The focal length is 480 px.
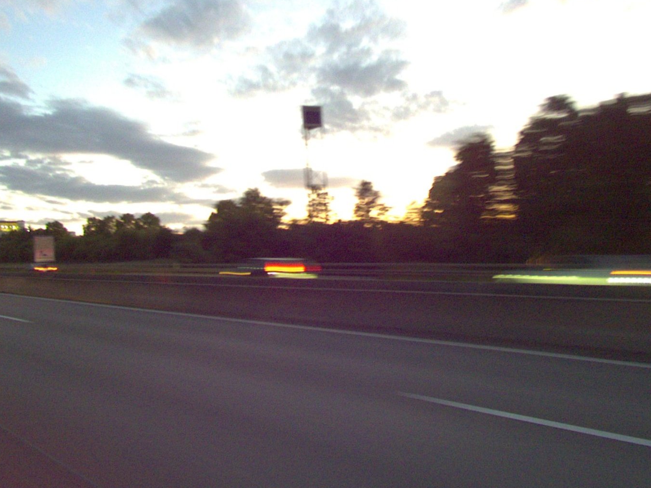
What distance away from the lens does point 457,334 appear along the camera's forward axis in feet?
30.1

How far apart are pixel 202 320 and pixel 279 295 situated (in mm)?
2259

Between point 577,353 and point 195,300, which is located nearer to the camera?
point 577,353

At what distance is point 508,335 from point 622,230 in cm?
2661

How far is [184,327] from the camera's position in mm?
11042

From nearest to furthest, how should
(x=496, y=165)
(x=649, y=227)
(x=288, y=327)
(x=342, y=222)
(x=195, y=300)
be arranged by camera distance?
(x=288, y=327)
(x=195, y=300)
(x=649, y=227)
(x=496, y=165)
(x=342, y=222)

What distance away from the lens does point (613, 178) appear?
30716 millimetres

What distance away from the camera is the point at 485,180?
33.6 m

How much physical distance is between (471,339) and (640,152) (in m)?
28.3

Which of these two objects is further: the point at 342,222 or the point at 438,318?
the point at 342,222

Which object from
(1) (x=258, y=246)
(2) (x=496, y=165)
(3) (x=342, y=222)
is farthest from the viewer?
(3) (x=342, y=222)

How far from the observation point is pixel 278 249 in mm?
56944

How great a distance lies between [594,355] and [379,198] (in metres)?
68.6

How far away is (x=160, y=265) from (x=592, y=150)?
50.1 metres

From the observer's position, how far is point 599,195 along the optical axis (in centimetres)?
3016

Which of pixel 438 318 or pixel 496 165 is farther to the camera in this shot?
pixel 496 165

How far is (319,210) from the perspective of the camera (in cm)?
7134

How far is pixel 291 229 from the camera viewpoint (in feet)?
205

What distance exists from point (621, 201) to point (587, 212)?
2155mm

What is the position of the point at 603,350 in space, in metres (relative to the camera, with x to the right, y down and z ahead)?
(4.34, 1.62, 7.70)

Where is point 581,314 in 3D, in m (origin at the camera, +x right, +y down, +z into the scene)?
(4.21, 1.13, 8.10)

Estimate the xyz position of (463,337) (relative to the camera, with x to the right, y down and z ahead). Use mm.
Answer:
(2581, 1721, 9132)

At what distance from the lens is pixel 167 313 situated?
1473 cm
